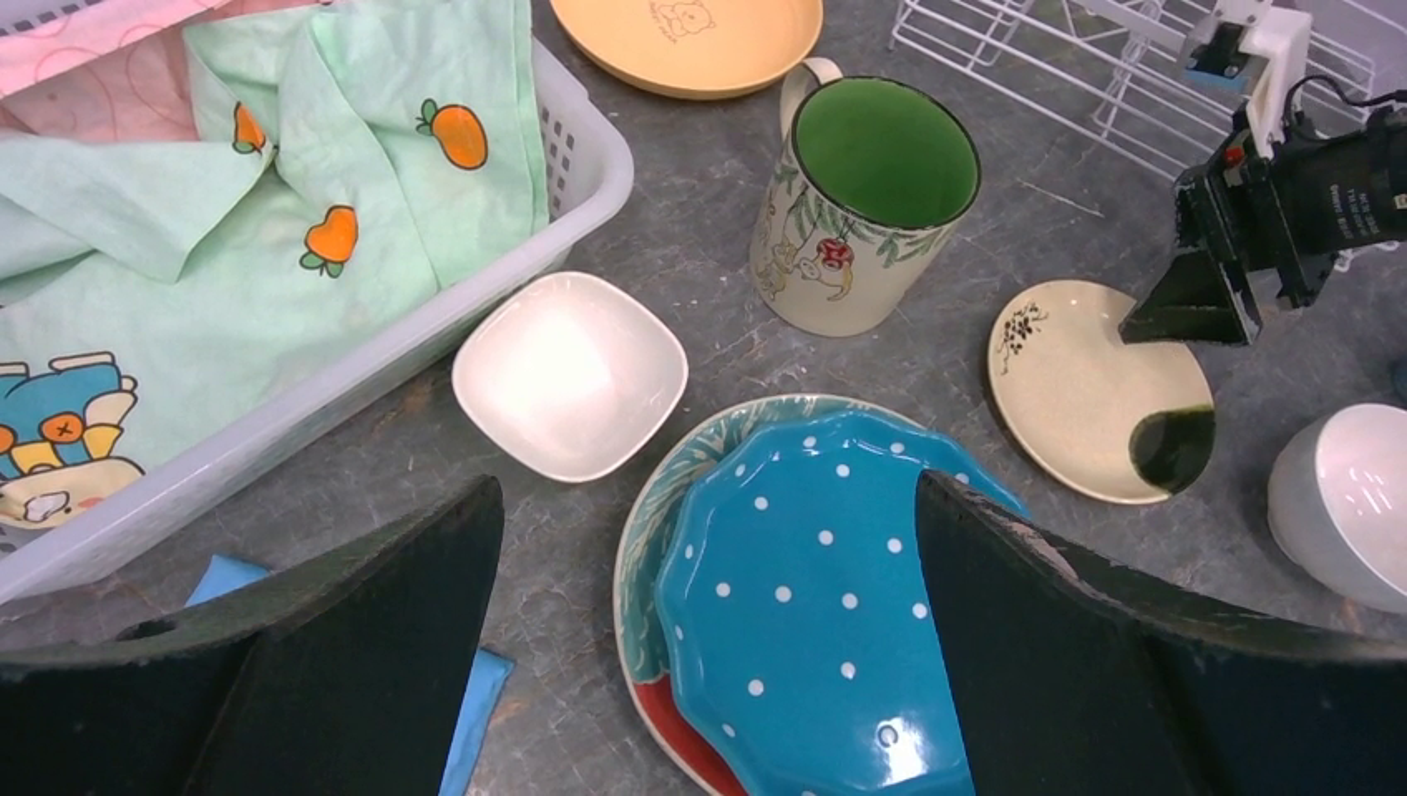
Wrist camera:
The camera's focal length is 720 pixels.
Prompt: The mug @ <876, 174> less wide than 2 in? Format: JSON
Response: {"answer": false}

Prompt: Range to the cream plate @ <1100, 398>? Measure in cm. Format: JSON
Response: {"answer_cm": 45.3}

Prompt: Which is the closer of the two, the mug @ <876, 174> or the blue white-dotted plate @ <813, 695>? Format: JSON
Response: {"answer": "blue white-dotted plate"}

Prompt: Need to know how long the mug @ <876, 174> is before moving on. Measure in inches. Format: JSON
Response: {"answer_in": 5.6}

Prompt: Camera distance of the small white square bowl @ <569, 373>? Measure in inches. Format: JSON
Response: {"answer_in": 15.2}

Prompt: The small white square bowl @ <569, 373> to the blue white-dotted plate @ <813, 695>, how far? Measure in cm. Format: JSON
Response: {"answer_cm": 20.2}

